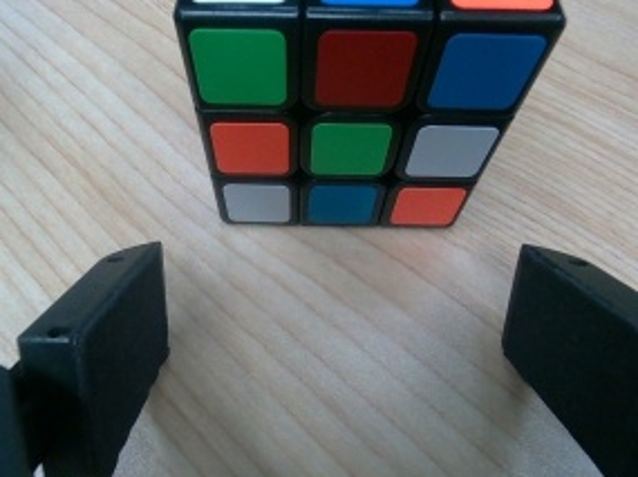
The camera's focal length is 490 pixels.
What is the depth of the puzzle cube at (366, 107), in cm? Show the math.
Actual span ≈ 5.0 cm
Endpoints: (195, 107), (518, 107)
Apparent span = 518 - 195 = 323 px
Distance from the camera = focal length × actual span / apparent span = 490 × 5.0 / 323 = 7.6 cm
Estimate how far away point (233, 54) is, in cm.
6.7
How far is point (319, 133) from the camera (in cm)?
8.0
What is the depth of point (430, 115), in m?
0.076
